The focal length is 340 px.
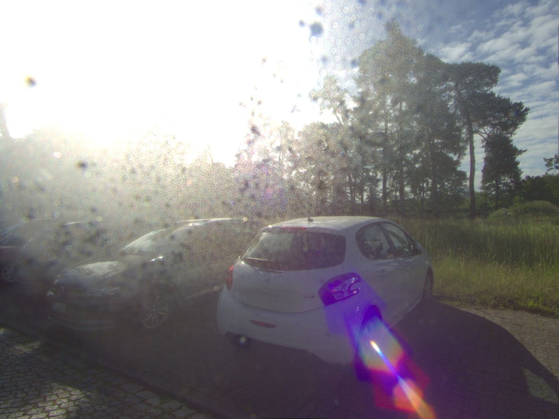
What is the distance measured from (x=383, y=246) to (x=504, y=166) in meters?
42.5

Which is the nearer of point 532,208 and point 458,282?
point 458,282

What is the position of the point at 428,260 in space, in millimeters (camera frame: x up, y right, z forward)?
(-760, 2309, 5193)

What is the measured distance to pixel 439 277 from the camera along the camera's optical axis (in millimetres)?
6279

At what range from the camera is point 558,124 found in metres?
11.9

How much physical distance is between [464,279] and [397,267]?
2.27 metres

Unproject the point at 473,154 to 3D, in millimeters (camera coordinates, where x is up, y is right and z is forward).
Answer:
(6316, 23376, 40372)

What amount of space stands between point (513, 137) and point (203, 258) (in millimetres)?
44792

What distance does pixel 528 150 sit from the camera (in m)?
38.1

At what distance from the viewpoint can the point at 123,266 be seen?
184 inches

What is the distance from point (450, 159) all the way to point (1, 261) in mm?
51030

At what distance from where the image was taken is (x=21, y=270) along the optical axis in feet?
21.7

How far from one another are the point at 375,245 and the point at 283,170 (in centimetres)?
5200

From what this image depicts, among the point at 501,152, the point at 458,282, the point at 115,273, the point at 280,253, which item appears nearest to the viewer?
the point at 280,253

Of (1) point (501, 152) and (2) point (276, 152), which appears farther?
(2) point (276, 152)

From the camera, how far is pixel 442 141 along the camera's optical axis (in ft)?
148

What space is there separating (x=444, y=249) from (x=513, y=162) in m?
38.7

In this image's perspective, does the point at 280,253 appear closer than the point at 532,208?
Yes

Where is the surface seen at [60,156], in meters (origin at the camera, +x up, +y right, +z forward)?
(2.48, -10.83, 17.53)

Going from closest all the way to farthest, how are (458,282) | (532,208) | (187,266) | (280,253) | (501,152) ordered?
(280,253) < (187,266) < (458,282) < (501,152) < (532,208)

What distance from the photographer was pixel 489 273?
640 centimetres

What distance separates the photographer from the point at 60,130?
59.6 ft

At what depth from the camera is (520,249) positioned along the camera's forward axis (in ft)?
27.6
